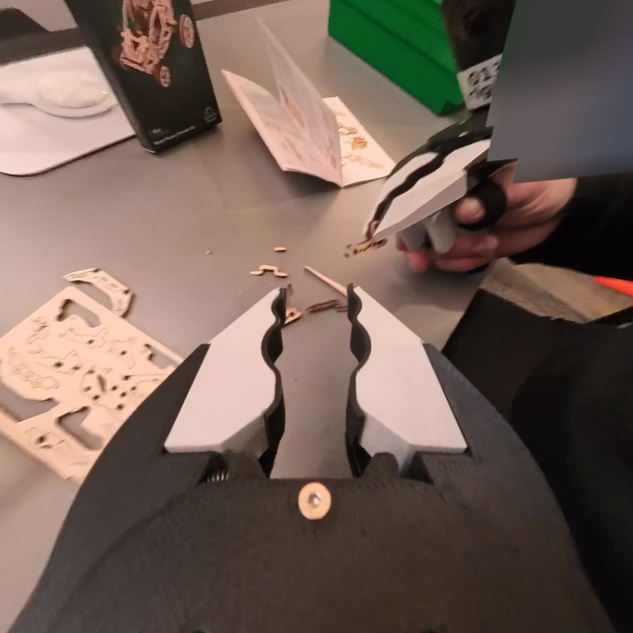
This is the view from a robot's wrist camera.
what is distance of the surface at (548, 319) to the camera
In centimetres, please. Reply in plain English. That's 29.4 cm.
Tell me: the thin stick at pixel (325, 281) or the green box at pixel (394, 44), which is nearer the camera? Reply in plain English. The thin stick is closest.
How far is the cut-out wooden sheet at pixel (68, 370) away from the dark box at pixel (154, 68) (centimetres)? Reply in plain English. Around 27.1 cm, point to point.
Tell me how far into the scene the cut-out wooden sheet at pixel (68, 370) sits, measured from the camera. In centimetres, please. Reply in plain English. Roughly 18.4 cm from the viewpoint.
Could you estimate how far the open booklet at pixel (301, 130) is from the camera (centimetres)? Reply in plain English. Looks like 33.0 cm.
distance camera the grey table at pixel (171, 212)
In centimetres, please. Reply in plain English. Estimated at 25.8 cm.
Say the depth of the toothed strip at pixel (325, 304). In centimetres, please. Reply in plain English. That's 23.8 cm.
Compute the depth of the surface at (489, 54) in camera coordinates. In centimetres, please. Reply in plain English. That's 18.4 cm.
